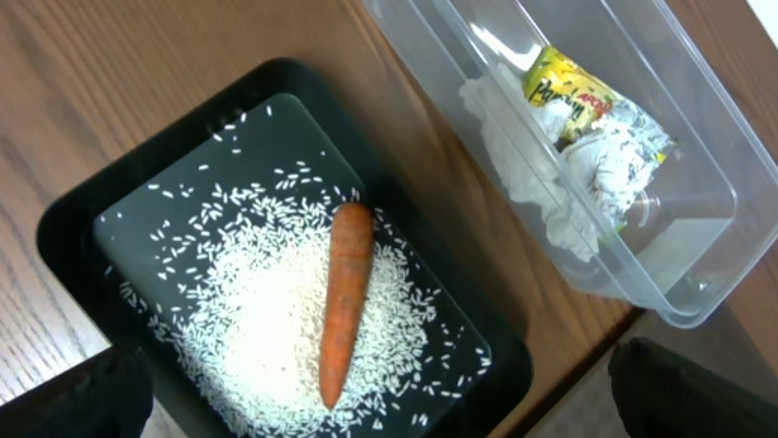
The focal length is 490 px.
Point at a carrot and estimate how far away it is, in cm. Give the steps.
Pixel: (352, 232)
Opposite edges: (337, 400), (355, 203)
Size in pixels = sqrt((355 - 337)**2 + (400 - 203)**2) = 198 px
True size ~ 12.6 cm
Distance = focal length * true size / size in pixels = 490 * 12.6 / 198 = 31.2 cm
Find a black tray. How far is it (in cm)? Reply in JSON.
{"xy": [79, 244], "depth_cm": 29.6}
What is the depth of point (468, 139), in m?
0.356
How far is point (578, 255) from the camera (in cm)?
32.7
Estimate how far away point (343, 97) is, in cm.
35.1
